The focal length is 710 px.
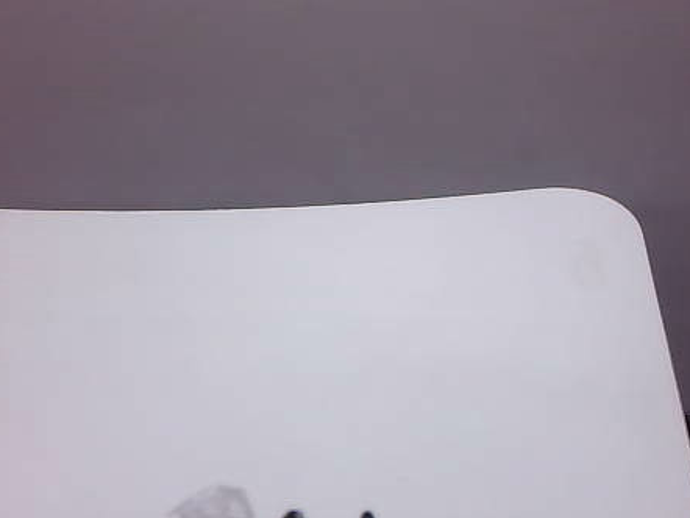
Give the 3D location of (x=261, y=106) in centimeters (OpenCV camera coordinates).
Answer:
(-9.6, -17.5, 82.2)

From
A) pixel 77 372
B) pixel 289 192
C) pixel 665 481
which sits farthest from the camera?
pixel 289 192

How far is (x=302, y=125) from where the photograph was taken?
2.717ft

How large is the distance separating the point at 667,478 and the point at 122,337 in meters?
0.292

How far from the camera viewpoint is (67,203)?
38.82 inches

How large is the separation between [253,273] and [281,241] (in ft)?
0.108

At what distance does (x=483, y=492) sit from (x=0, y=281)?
13.08 inches

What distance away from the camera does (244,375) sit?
379mm

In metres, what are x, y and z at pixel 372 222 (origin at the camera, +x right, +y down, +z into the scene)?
(0.018, -0.024, 0.464)

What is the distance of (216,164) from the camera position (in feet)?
2.923

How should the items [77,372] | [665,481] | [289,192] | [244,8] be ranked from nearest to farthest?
[665,481] → [77,372] → [244,8] → [289,192]

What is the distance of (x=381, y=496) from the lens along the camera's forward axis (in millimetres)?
314

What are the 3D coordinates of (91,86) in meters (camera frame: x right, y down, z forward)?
(-0.294, -0.201, 0.848)

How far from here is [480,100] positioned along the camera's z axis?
0.765 m

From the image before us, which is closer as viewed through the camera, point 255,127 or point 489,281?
point 489,281

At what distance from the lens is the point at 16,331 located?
429 millimetres

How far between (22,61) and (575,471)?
0.779 meters

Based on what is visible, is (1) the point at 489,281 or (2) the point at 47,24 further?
(2) the point at 47,24

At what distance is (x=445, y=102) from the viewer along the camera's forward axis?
2.539ft

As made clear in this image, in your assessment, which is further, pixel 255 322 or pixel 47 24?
pixel 47 24

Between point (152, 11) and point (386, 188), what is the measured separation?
12.77 inches

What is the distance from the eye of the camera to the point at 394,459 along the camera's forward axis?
0.327 meters

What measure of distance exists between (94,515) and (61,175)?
71.5 cm
